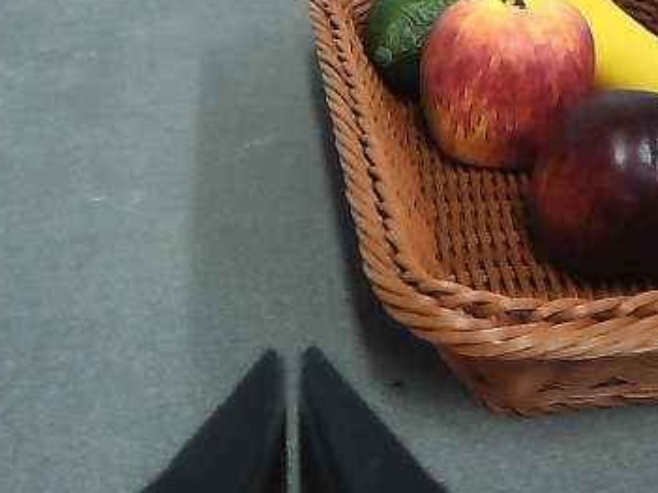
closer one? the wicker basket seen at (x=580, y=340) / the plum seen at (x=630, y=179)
wicker basket

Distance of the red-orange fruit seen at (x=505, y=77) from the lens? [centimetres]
32.1

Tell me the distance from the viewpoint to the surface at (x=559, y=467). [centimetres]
25.5

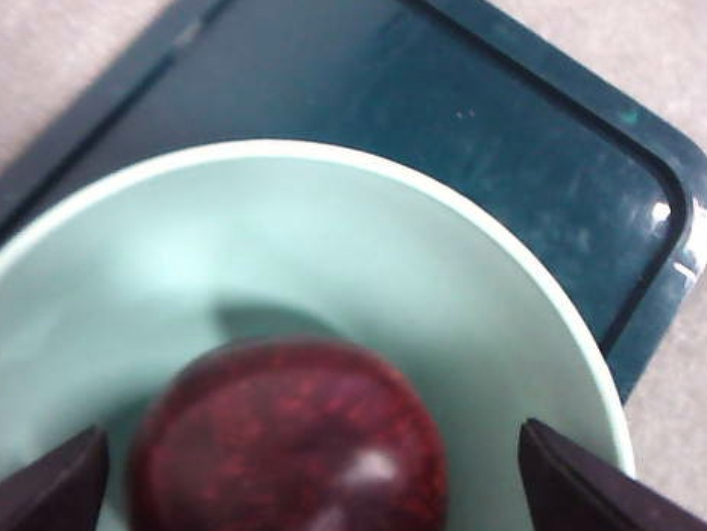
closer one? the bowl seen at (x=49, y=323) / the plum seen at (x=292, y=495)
plum

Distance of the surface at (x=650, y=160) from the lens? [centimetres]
20.5

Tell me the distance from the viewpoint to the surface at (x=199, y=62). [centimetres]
19.7

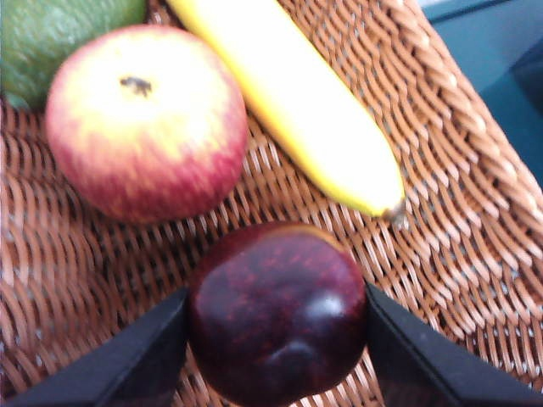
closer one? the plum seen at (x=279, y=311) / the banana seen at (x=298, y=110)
plum

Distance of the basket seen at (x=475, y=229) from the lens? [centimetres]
15.3

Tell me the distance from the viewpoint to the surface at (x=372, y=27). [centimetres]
17.2

